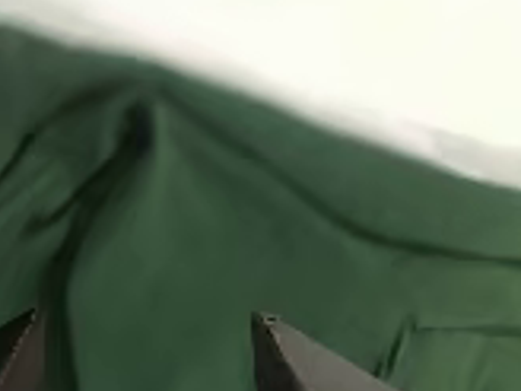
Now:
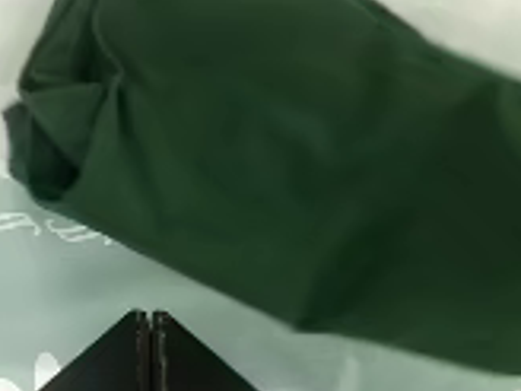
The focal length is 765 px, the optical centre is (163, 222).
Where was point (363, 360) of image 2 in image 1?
out of view
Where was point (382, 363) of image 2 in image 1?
out of view
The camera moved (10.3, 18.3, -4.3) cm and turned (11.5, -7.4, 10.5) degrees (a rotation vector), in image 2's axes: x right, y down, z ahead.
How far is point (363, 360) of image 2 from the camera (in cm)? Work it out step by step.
Same point in image 1: out of view, so can't triangulate
Depth ≈ 42.1 cm
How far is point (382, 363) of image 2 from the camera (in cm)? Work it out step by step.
Same point in image 1: out of view, so can't triangulate
Depth ≈ 42.7 cm
